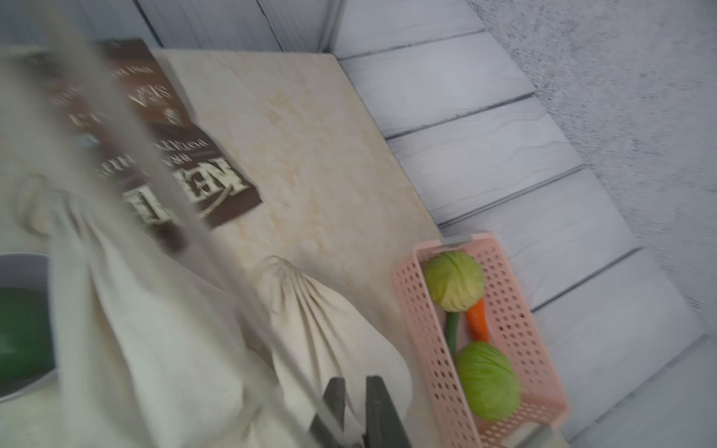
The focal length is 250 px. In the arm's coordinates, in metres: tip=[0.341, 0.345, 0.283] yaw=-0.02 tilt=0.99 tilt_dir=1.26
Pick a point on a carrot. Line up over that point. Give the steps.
Carrot: pixel (476, 330)
Spot straight below the gripper: (271, 377)
Offset right in the picture ≈ 0.336 m
Offset up in the picture ≈ 0.069 m
Picture right, in the arm's axes = (cos(yaw), sin(yaw)) = (cos(-0.02), sin(-0.02)) = (1.000, -0.020)
Picture up, in the arm's axes = (-sin(yaw), cos(yaw)) = (0.020, 1.000)
Move = offset right * picture right + offset up * picture up = 0.336 * (1.000, -0.020) + 0.069 * (0.020, 1.000) = (0.337, 0.062) m
Target = tip + move = (0.341, 0.345) + (0.337, 0.062) = (0.678, 0.407) m
Length of the move = sqrt(0.337^2 + 0.062^2) = 0.343 m
Already lined up (within 0.02 m)? 0.343 >= 0.02, so no
